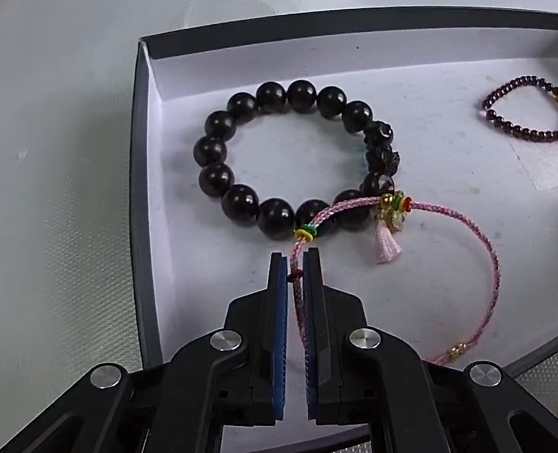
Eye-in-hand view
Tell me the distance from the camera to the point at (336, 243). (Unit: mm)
152 mm
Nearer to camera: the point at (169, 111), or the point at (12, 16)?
the point at (169, 111)
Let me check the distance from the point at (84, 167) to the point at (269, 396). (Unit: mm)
152 mm
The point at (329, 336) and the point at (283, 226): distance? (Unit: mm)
68 mm
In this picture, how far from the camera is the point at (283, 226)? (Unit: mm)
145 mm
